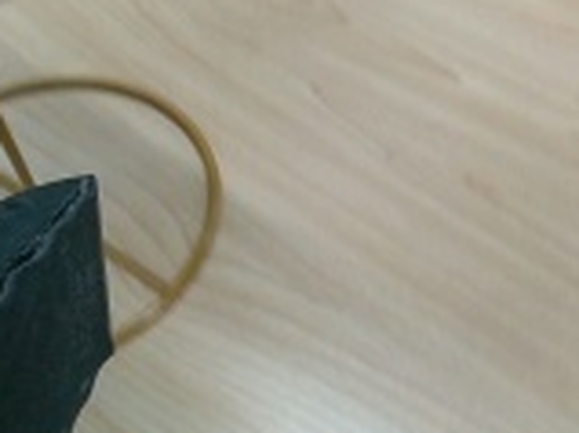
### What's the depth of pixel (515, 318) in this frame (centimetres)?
32.4 cm

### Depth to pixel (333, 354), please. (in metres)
0.318 m

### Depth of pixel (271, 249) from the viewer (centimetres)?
34.6 cm

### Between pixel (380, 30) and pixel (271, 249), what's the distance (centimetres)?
14.9 cm

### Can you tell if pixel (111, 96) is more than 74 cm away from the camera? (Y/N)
N

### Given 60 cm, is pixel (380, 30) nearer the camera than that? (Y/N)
Y

